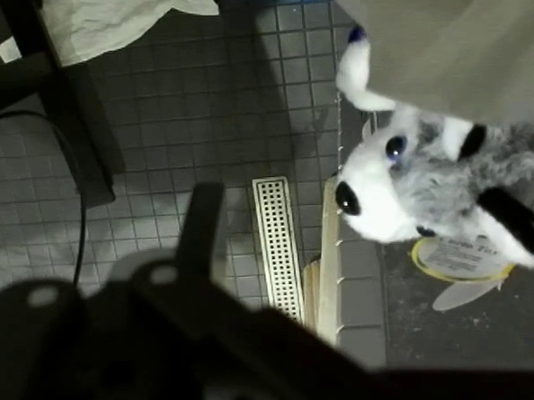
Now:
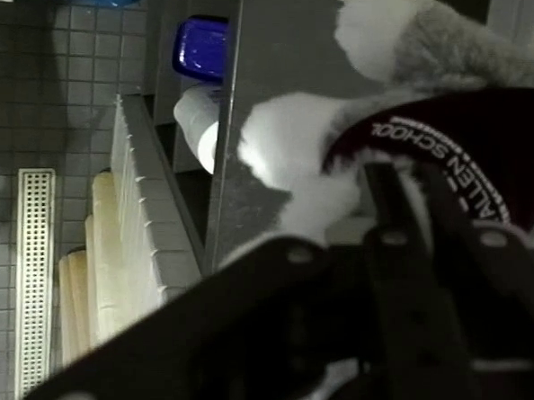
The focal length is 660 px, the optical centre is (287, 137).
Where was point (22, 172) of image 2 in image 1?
[256, 182]
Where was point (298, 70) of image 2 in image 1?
hidden
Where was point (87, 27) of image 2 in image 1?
[296, 26]
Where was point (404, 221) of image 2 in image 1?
on the gripper
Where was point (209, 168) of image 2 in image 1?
hidden
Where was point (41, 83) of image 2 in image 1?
[259, 90]
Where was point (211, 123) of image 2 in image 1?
hidden
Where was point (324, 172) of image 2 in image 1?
moved
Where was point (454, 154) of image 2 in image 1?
moved
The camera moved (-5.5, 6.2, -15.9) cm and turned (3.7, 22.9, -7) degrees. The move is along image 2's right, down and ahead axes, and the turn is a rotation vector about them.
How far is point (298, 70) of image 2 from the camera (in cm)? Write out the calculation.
In image 1: hidden, so can't triangulate
Depth by eye ≈ 50.6 cm
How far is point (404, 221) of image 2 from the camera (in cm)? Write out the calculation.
In image 1: it moves with the camera, so can't triangulate
Depth by eye ≈ 13.5 cm
